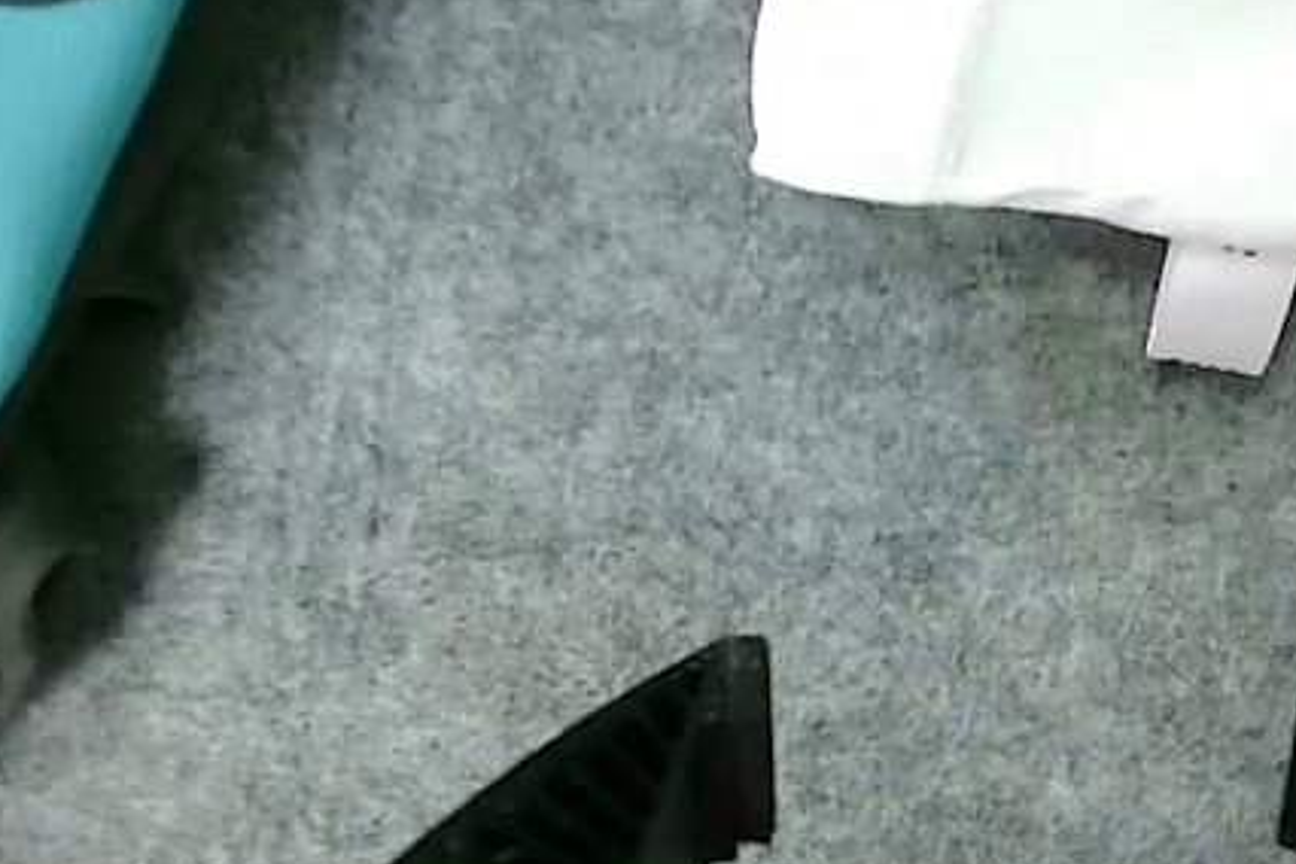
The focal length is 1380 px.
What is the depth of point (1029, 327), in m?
0.173
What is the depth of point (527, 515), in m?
0.182
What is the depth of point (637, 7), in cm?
16.3
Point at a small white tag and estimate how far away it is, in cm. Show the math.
Pixel: (1221, 305)
Edge pixels: (1157, 297), (1286, 319)
Size in the image = sqrt((1286 - 1157)^2 + (319 - 297)^2) = 131 px
True size ≈ 1.5 cm
Depth = focal length * true size / size in the image = 1380 * 1.5 / 131 = 15.8 cm
